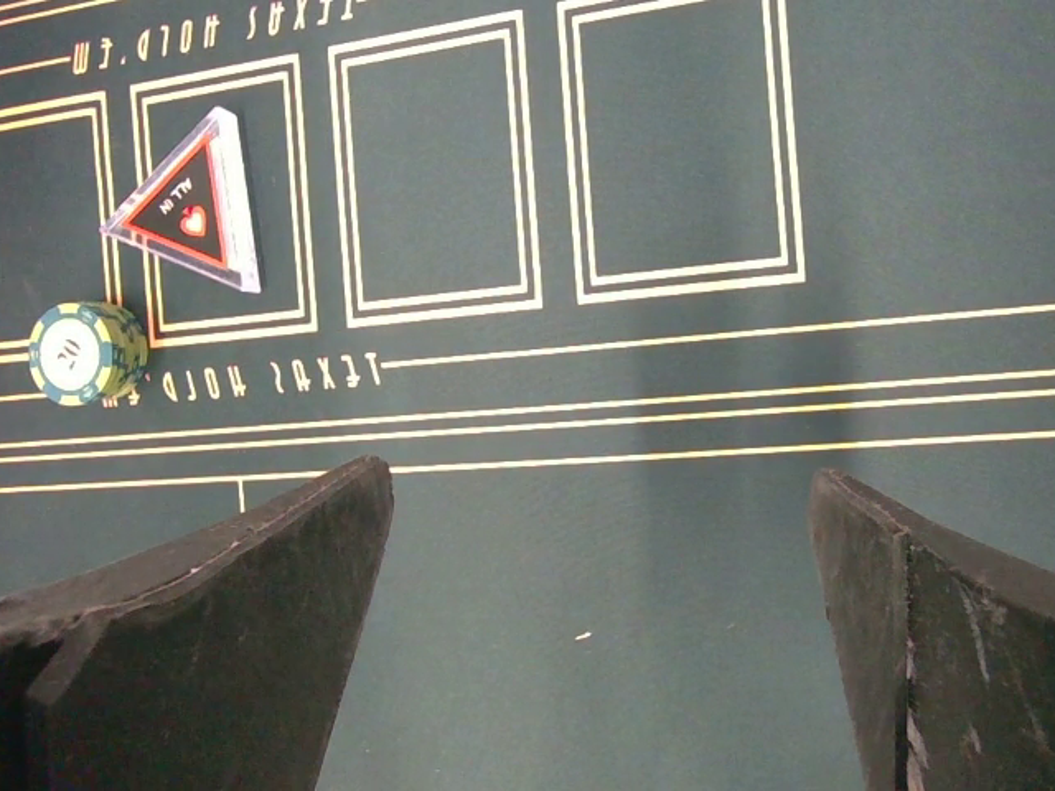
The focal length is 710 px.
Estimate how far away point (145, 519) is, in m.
0.291
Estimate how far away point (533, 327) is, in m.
0.254
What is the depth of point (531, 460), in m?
0.256
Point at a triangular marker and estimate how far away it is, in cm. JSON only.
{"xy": [182, 218], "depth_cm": 27.2}
